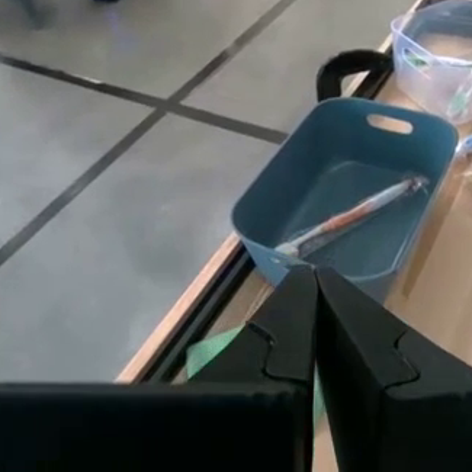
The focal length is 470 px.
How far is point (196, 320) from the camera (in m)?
0.399
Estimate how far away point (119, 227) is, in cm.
170.0
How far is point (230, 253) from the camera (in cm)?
44.4
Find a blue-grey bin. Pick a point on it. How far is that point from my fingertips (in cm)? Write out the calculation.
Where the fingertips would meet: pixel (315, 296), depth ≈ 11.0 cm
Blue-grey bin: pixel (349, 198), depth ≈ 48.4 cm
Ahead = object depth - fingertip depth = 48.4 - 11.0 = 37.4 cm
Right of the fingertips ≈ 7.0 cm
Down from the fingertips ≈ -3.6 cm
Distance = √(ahead² + right² + down²) = √(37.4² + 7.0² + (-3.6)²) = 38.2 cm
